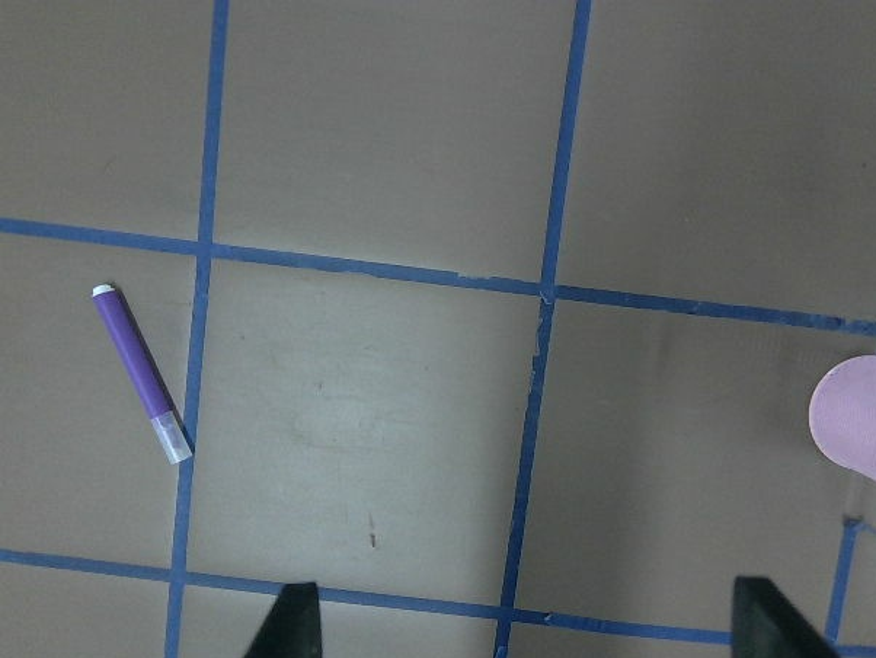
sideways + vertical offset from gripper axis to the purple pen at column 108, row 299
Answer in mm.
Left by 263 mm, up by 59 mm

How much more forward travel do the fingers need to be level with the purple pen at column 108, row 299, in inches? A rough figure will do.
12 in

